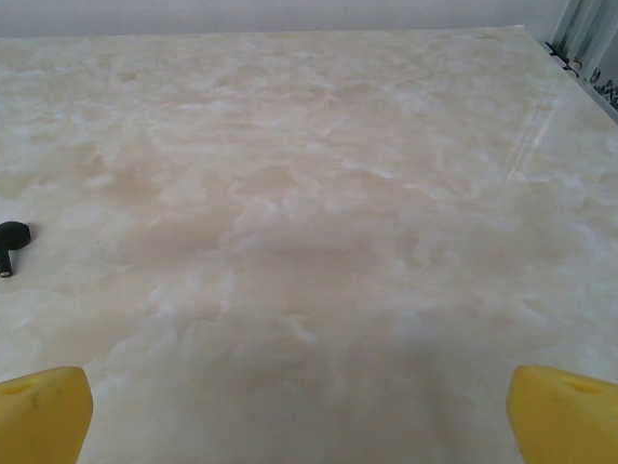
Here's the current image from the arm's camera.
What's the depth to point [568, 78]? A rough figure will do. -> 358 millimeters
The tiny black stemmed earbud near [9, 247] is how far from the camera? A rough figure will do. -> 216 millimeters
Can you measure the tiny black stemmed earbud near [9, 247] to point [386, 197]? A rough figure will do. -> 208 millimeters
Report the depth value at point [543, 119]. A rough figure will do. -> 316 millimeters
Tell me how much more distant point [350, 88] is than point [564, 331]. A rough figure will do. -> 143 millimeters
